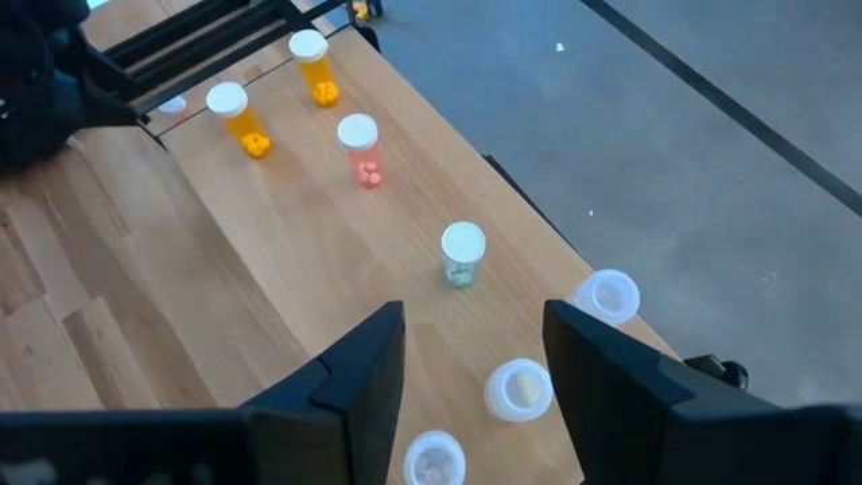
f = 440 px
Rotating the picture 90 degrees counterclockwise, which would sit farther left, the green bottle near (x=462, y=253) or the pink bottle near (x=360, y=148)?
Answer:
the pink bottle
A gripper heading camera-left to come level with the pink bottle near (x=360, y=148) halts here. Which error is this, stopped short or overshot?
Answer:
stopped short
